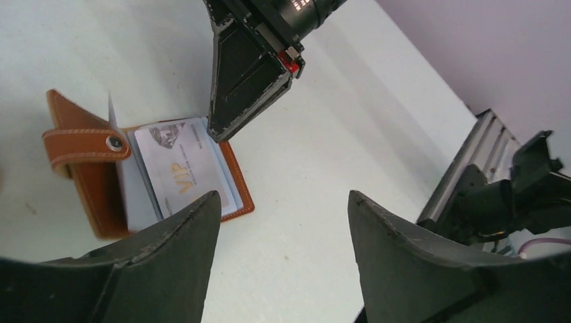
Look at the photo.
What's the z-distance of point column 277, row 92 from the camera? Roughly is fine. 10 in
What's the z-distance of point column 32, row 43 from the camera? Roughly is fine. 9 in
What's the z-distance of point column 333, row 246 from the camera? Roughly is fine. 12 in
What's the z-distance of point column 205, row 134 from the camera? Roughly is fine. 11 in
What's the z-distance of point column 290, row 260 from the camera? Roughly is fine. 10 in
